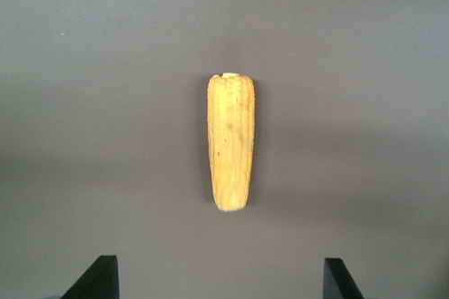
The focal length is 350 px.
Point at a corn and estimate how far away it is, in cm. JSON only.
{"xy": [231, 91], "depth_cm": 35.9}
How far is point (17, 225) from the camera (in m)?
0.44
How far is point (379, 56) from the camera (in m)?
0.40
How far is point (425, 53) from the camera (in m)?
0.40
